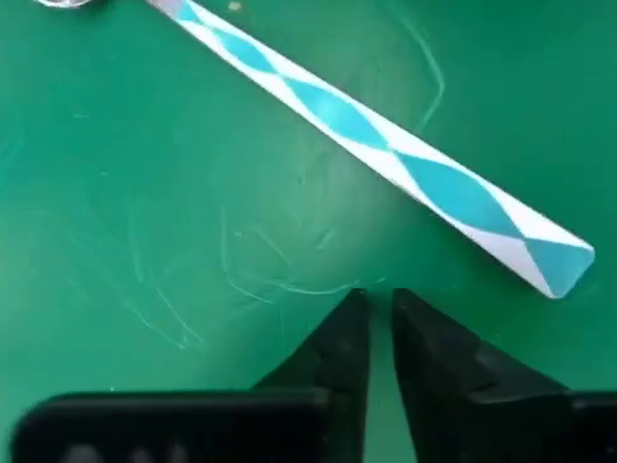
**The spoon near column 375, row 142 is how far from the camera (mm)? Answer in JSON.**
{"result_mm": 110}

**How far does the point at column 250, row 64 sit from the spoon near column 375, row 142 (mm)? Answer in JSON.**
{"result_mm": 42}

**Is the distance from the camera to the point at column 140, row 236 greater than the distance to the point at column 400, row 396? Answer in JSON.**
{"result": true}

**Give me the depth of the point at column 329, row 50. Report lengths in mm. Answer in JSON.**
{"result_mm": 114}

**Give the depth of the point at column 409, row 399 relative to the camera. Report lengths in mm. Answer in JSON.**
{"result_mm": 86}

**How far off is the point at column 552, row 104 from whoever took this picture (mm)? Answer in JSON.**
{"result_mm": 100}

**The point at column 250, row 64 — depth (mm)? Answer in JSON.**
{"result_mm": 119}

**For this image, is the point at column 478, row 161 less than 200 millimeters away from the camera? Answer in JSON.**
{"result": true}

